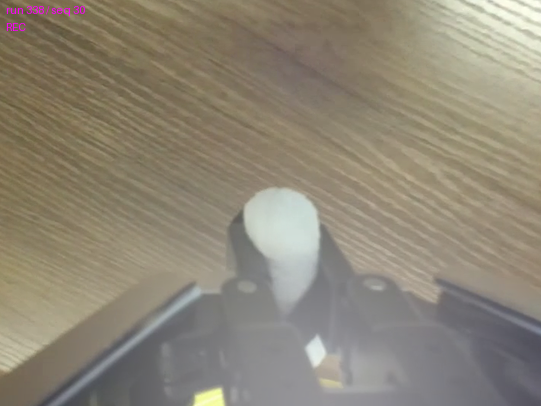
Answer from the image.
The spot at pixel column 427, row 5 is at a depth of 8 inches.
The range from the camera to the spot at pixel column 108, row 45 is 8 inches.
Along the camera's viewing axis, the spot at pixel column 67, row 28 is 8 inches out.
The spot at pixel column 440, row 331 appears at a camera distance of 4 inches.
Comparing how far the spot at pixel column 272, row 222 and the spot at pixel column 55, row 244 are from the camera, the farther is the spot at pixel column 55, row 244.
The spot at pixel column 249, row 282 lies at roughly 5 inches from the camera.
